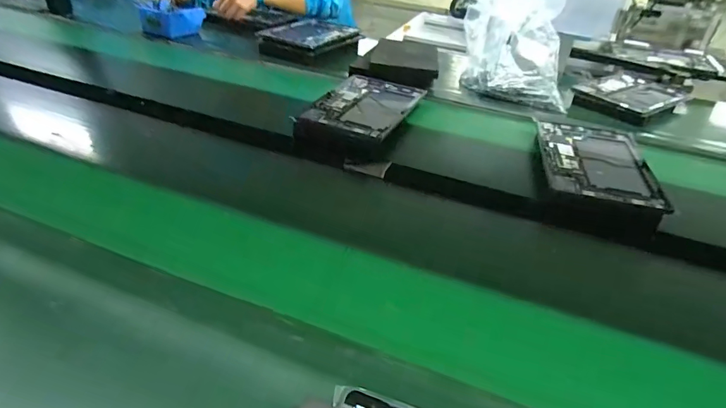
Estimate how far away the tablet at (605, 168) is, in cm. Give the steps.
Edges: (536, 121), (673, 210)
Physical size ≈ 27.4 cm
Apparent size = √((673 − 536)² + (210 − 121)²) = 163 px
Focal length ≈ 440 px
Depth = focal length × physical size ÷ apparent size = 440 × 27.4 ÷ 163 = 74.0 cm
